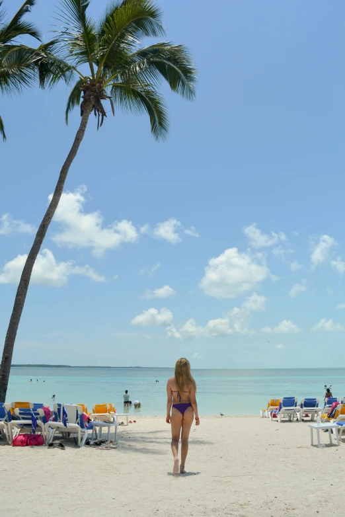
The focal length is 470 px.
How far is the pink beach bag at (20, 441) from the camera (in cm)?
856.2
